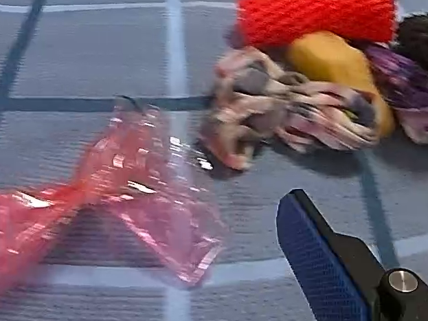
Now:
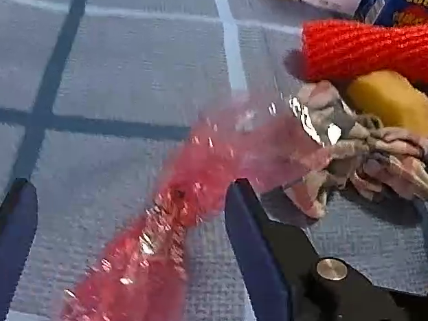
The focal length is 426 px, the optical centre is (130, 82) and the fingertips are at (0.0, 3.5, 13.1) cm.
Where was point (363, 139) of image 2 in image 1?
[281, 95]
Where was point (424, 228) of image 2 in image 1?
[363, 178]
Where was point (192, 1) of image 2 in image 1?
out of view
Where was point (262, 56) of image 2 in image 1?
[204, 31]
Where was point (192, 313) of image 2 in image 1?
[117, 255]
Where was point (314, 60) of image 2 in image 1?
[249, 29]
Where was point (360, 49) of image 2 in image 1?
[292, 15]
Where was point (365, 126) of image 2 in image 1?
[284, 82]
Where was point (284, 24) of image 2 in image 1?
[229, 1]
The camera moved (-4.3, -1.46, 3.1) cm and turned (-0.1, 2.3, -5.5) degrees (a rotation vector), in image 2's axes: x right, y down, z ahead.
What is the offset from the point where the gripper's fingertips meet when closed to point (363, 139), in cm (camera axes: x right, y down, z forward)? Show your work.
Same point in image 1: (281, 95)
Lens distortion: too large to triangulate
Depth by eye: about 18.3 cm
Right of the camera: about 11.3 cm
Down from the camera: about 2.8 cm
From the fingertips = (right, down, depth) - fingertips = (11.3, 2.8, 18.3) - (0.0, 3.5, 13.1) = (11.3, -0.7, 5.2) cm
Between the fingers? no
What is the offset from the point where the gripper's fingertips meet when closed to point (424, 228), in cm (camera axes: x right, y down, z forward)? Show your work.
Same point in image 1: (363, 178)
Lens distortion: too large to triangulate
Depth by eye: about 17.6 cm
Right of the camera: about 15.6 cm
Down from the camera: about 7.7 cm
From the fingertips = (right, down, depth) - fingertips = (15.6, 7.7, 17.6) - (0.0, 3.5, 13.1) = (15.6, 4.2, 4.5) cm
Between the fingers? no
